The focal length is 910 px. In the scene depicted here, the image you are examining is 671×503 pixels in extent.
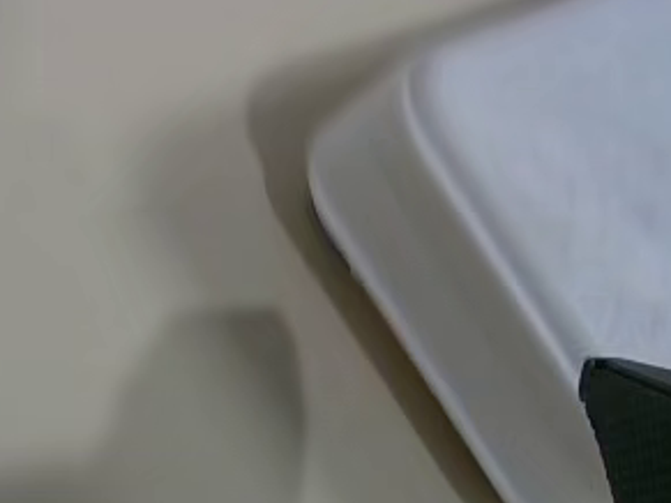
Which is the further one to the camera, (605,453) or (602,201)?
(602,201)

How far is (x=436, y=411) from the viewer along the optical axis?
0.159 metres

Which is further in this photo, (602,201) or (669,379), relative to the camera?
(602,201)

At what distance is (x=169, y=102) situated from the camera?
0.149 meters

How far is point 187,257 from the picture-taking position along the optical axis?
0.139 meters

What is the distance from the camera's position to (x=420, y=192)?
0.137 metres

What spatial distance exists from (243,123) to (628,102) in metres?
0.072

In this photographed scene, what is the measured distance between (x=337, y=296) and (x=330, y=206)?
0.69 inches

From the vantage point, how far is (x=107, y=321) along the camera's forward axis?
12.5cm

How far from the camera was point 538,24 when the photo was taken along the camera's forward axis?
16.7 centimetres

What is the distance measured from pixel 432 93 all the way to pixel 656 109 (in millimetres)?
62

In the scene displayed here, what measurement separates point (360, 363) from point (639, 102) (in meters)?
0.074

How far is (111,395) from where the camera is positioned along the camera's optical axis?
0.120 m

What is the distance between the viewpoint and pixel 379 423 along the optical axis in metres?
0.149

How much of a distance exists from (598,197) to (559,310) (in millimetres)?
28

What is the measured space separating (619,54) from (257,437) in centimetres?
10.4

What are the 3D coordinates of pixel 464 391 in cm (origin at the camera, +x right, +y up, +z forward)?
(2.0, -2.2, 14.5)

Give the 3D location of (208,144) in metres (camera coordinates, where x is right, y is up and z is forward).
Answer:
(-0.022, 0.018, 0.151)

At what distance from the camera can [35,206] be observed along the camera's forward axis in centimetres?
12.5

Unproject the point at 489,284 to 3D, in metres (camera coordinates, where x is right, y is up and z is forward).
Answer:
(0.022, -0.005, 0.136)
